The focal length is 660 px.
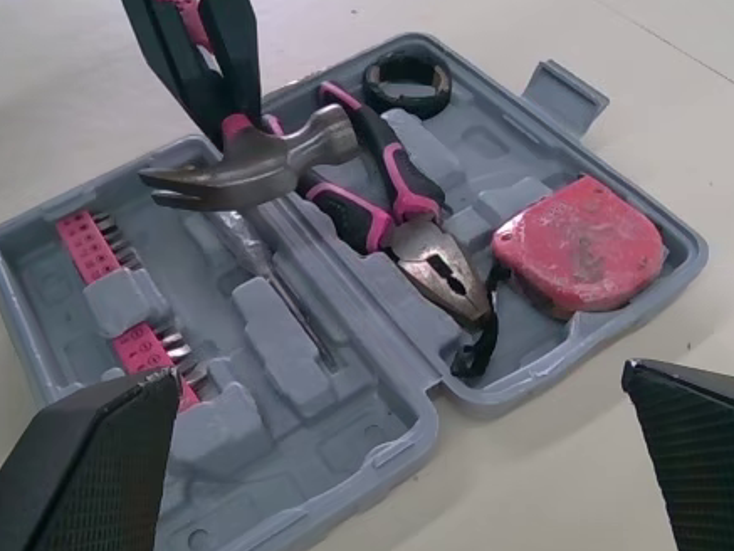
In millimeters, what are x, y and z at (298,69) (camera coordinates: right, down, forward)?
(-40, -119, 392)

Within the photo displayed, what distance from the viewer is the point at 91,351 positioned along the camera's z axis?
263 mm

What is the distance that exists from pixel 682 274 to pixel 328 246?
0.137 m

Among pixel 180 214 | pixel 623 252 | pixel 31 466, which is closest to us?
pixel 31 466

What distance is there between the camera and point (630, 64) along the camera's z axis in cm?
37.6

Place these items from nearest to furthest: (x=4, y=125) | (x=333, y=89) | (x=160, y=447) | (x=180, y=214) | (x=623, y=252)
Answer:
(x=160, y=447)
(x=623, y=252)
(x=180, y=214)
(x=333, y=89)
(x=4, y=125)

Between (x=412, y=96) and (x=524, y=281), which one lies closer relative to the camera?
(x=524, y=281)

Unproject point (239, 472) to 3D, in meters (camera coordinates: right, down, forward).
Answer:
(-0.045, 0.070, 0.229)

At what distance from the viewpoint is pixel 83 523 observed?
6.5 centimetres

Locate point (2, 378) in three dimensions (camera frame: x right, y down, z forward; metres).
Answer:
(-0.153, 0.043, 0.270)

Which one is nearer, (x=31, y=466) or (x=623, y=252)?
(x=31, y=466)

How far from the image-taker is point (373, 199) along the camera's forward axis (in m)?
0.306

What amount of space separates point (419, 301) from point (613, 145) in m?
0.146

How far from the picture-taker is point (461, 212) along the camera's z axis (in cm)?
29.2

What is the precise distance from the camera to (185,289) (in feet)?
0.922

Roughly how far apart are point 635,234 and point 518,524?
0.121 m

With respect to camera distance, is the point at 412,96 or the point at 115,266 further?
the point at 412,96

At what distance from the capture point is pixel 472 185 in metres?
0.304

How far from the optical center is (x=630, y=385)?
102 millimetres

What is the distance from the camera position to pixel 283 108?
342mm

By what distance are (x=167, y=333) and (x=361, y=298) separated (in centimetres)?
8.0

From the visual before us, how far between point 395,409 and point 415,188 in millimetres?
102
